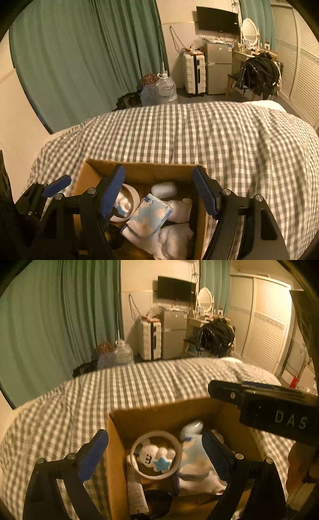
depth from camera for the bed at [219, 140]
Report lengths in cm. 26.8 cm
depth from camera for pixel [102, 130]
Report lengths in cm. 38.9 cm
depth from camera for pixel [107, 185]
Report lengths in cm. 8.2 cm
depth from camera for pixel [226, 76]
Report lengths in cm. 147.1 cm
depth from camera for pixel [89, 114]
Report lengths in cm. 116.6 cm
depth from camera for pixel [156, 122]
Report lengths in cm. 36.7 cm
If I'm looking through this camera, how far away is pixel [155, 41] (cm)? 158.8 cm
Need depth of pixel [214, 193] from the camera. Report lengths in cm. 7.6 cm
